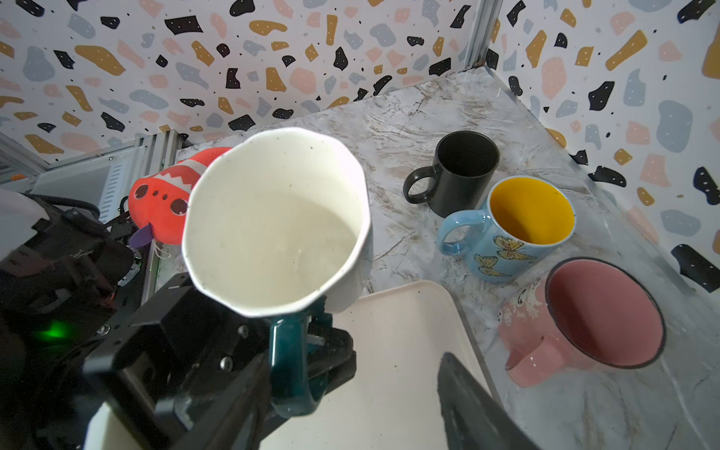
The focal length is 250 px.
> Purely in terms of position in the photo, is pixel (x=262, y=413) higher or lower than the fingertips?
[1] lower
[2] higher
1
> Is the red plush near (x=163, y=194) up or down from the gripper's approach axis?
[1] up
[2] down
2
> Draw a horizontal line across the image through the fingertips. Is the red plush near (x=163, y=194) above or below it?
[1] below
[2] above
2
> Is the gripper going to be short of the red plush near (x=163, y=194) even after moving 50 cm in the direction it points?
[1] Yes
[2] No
2
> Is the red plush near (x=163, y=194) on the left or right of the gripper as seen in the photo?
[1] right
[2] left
2
